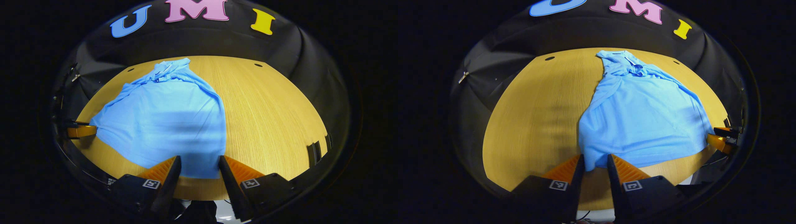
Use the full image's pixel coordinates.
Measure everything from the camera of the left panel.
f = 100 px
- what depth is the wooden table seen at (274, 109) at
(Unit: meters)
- 0.214 m
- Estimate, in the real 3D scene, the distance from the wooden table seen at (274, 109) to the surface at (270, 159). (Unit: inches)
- 6.1 in
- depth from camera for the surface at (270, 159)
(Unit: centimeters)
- 13.0 cm
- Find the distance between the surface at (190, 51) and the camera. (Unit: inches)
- 21.7 in
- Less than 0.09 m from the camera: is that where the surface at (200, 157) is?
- nope
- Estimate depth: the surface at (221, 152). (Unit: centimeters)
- 15.4 cm
